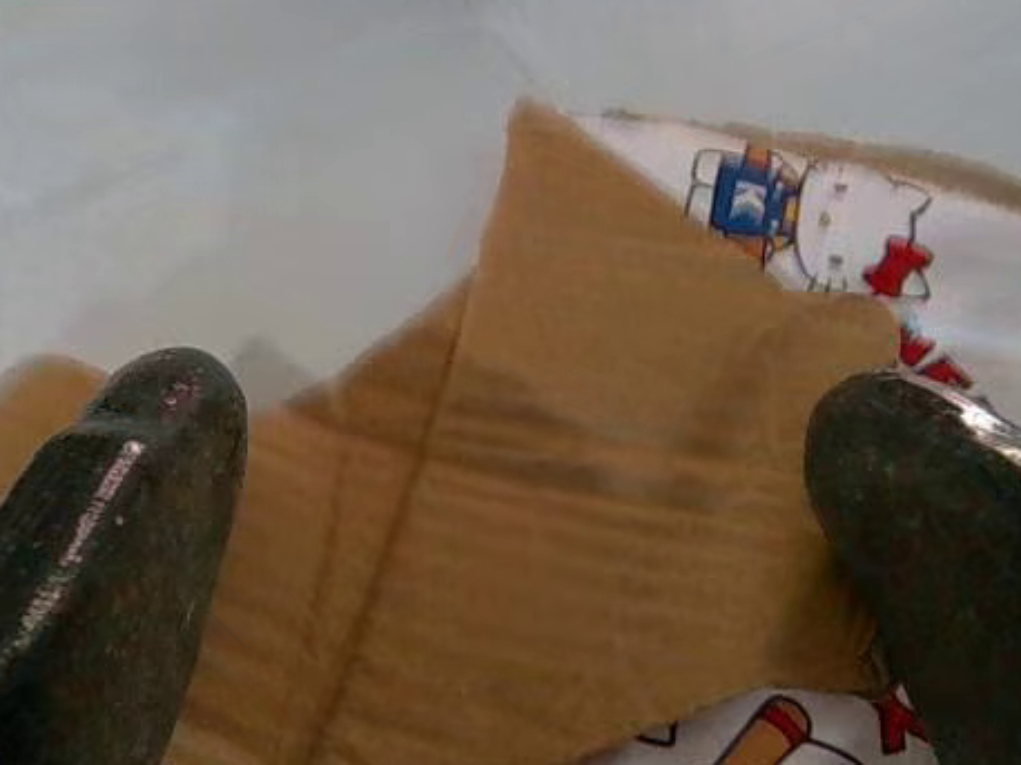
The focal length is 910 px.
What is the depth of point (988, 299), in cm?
11.9
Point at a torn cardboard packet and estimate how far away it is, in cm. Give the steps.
Position in the image: (531, 462)
Edge pixels: (286, 399), (765, 683)
Apparent size = √((765 - 286)² + (683 - 399)²) = 557 px
Actual size ≈ 6.8 cm
Depth = focal length × actual size / apparent size = 910 × 6.8 / 557 = 11.1 cm
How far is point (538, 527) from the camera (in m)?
0.10
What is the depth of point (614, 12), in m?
0.20
